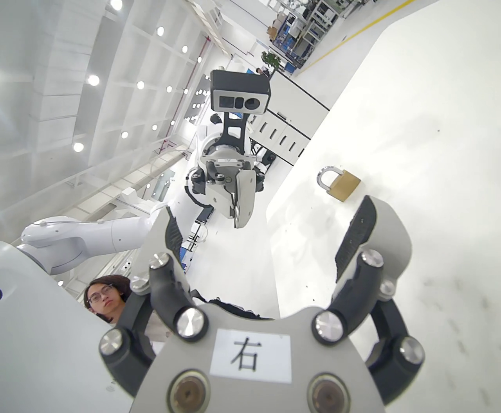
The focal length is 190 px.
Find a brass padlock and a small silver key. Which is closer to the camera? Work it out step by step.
Brass padlock: pixel (341, 184), depth ~ 28.1 cm
Small silver key: pixel (236, 211), depth ~ 17.4 cm
Compare the depths: 17.4 < 28.1
Closer: small silver key
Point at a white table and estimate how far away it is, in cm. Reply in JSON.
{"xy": [415, 117], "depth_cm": 23.4}
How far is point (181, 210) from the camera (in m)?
0.39
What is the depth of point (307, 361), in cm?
4.8
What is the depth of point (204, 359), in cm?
4.8
